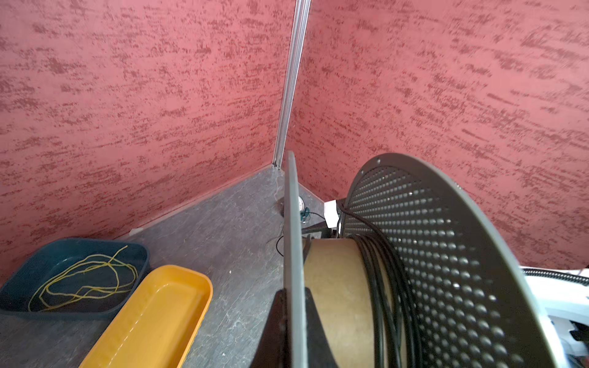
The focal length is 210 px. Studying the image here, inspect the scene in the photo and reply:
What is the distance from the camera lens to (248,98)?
727 millimetres

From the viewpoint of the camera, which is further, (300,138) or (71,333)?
(300,138)

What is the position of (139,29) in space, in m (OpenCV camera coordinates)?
(-0.310, -0.289, 0.419)

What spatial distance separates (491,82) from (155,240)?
969mm

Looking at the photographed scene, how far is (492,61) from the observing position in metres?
0.47

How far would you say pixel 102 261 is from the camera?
532 mm

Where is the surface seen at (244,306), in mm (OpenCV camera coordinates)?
(-124, 305, 544)

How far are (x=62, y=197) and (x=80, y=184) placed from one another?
0.04 meters

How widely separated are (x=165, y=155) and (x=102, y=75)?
0.23 metres

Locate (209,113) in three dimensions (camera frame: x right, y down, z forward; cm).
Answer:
(-25.5, -19.8, 63.7)

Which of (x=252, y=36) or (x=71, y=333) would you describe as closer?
(x=71, y=333)

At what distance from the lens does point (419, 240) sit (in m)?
0.10

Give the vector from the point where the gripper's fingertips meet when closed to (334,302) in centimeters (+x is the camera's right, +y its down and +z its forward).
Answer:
(2.2, 0.4, 0.8)

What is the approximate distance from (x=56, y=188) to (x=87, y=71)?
25.0 cm

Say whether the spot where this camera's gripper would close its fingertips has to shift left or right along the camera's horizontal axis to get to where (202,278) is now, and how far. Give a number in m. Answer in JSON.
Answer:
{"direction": "left", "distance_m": 0.221}

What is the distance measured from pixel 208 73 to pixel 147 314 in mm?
588

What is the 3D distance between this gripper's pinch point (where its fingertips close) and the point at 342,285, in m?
0.03

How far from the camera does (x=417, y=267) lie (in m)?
0.10

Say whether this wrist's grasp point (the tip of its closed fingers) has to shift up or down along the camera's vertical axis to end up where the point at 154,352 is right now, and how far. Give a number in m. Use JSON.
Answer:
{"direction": "down", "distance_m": 0.290}

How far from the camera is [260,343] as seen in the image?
65mm

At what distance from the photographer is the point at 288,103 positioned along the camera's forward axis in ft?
2.87

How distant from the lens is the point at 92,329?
1.484ft

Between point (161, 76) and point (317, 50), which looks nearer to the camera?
point (161, 76)

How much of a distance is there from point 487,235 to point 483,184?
2.204ft

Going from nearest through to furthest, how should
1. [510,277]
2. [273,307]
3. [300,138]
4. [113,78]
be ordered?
[510,277], [273,307], [113,78], [300,138]

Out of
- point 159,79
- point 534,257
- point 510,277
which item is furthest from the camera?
point 534,257

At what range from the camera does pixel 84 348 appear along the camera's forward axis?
0.43 metres
